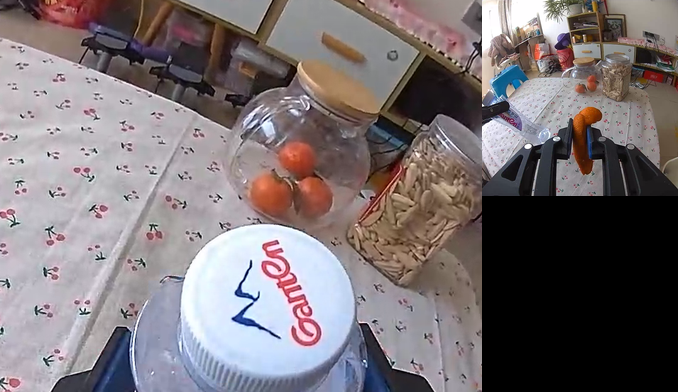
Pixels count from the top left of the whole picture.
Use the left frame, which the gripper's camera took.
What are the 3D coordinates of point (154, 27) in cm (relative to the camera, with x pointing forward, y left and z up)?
(118.8, 25.1, 48.8)

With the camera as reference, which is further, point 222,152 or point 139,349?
point 222,152

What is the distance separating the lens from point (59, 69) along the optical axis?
43.2 centimetres

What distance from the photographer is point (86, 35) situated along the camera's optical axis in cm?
119.3

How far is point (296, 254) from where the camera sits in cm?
9.4

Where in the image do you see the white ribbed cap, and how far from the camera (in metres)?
[267,306], 0.084 metres

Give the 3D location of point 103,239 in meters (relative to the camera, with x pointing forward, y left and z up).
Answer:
(0.302, 0.099, -0.030)

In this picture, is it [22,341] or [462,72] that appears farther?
[462,72]

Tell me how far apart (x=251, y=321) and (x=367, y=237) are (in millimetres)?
356

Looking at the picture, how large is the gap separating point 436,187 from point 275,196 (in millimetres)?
145

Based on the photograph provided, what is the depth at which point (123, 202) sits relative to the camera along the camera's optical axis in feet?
1.100

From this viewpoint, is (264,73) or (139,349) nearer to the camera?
(139,349)

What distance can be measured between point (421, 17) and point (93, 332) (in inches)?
46.02

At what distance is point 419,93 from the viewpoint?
1.135 metres

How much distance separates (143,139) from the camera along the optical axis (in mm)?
401

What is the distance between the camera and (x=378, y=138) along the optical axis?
4.051 ft

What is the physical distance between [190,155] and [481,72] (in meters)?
1.011

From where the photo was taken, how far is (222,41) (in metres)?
1.179
